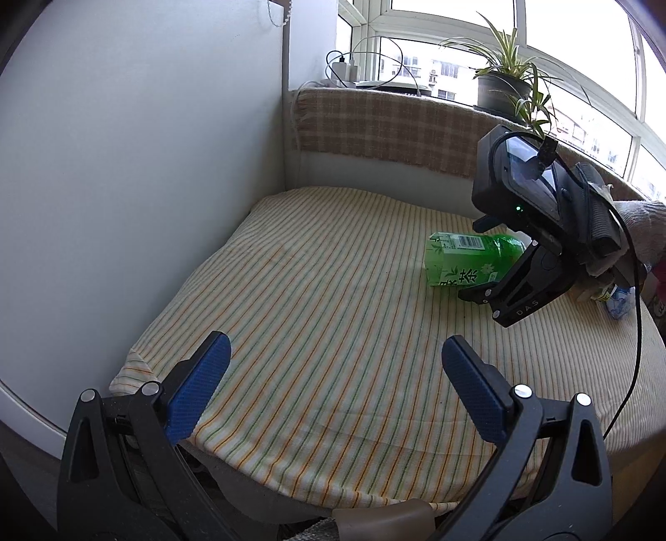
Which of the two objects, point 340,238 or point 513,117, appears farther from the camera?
point 513,117

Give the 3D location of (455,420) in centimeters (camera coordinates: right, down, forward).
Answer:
(9.3, 12.0, 15.3)

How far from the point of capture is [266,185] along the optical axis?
479 mm

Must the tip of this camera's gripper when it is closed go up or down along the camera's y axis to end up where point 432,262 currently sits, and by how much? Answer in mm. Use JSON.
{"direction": "up", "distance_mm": 36}

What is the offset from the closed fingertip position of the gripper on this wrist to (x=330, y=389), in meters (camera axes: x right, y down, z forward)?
(-0.002, 0.059, 0.045)

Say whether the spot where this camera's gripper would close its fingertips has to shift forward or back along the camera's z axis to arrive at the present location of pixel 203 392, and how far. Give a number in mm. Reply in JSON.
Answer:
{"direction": "back", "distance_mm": 53}

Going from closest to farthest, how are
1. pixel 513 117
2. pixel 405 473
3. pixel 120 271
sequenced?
pixel 405 473 → pixel 120 271 → pixel 513 117

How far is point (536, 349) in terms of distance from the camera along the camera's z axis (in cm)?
19.6

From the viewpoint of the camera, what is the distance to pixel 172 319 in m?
0.211

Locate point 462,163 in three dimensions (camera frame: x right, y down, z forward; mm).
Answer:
(236, -185, 404)

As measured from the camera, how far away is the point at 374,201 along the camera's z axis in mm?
437

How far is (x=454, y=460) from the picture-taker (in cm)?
12.7

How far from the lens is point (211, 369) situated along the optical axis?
0.086 meters

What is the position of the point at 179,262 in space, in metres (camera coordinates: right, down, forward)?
(-0.206, -0.002, 0.299)

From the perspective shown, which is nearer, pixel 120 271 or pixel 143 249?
pixel 120 271

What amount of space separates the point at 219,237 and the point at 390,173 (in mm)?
331

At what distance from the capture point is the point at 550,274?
0.133 m

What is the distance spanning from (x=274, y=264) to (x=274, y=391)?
14.9 cm

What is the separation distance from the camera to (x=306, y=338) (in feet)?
0.696

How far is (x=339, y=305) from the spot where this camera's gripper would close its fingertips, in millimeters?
114

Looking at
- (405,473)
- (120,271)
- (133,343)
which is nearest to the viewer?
(405,473)

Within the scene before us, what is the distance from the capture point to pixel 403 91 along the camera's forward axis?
0.560 m

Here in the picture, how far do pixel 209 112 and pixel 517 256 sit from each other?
1.390ft

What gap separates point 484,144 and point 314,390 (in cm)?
22.3

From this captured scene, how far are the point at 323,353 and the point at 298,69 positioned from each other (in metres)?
0.536

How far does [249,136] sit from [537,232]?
1.379ft

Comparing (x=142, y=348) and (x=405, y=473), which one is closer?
(x=405, y=473)
